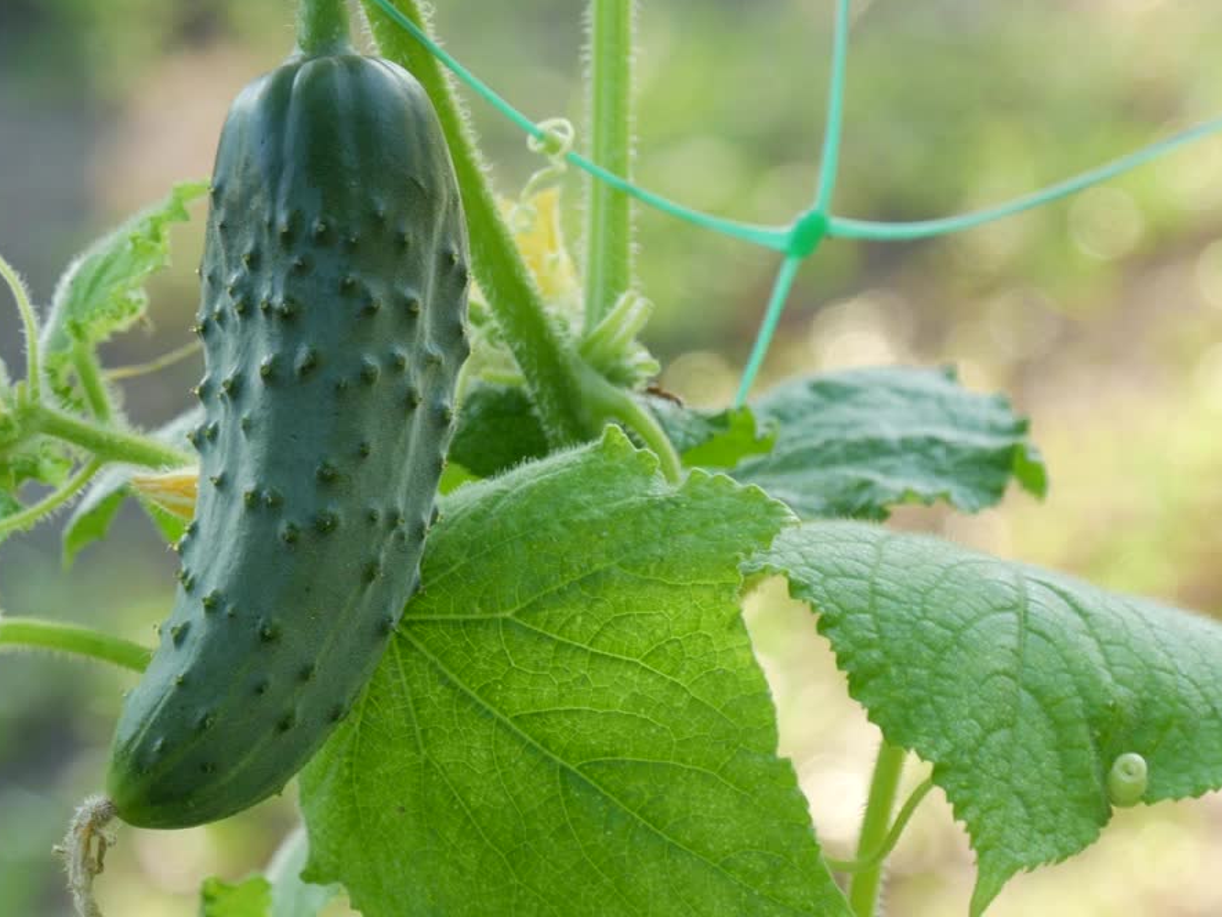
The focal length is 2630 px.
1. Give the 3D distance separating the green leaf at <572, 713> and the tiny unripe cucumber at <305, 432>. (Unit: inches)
around 2.1 in
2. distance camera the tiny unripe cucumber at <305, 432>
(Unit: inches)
around 13.0 in
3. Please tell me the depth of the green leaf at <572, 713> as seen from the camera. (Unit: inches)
around 13.8 in
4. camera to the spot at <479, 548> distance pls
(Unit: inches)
around 14.0 in
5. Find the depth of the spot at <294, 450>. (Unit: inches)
around 13.0 in
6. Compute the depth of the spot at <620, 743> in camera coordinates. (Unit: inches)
around 13.6 in
